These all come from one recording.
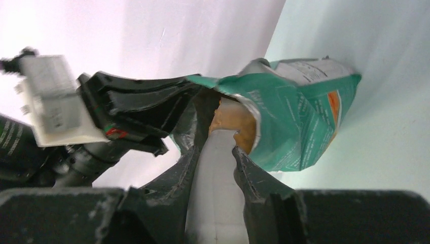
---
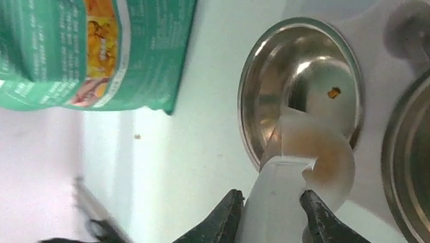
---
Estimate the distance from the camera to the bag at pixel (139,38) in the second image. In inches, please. 16.3 inches
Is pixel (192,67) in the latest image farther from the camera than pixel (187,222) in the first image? Yes
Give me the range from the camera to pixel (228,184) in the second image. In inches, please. 17.5 inches
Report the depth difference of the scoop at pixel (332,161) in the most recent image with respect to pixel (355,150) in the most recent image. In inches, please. -2.5 inches
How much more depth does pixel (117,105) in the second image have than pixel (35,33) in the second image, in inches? 5.3 inches
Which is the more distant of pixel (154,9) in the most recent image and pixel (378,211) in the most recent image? Pixel (154,9) in the most recent image
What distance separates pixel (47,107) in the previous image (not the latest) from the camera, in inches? 5.5 inches
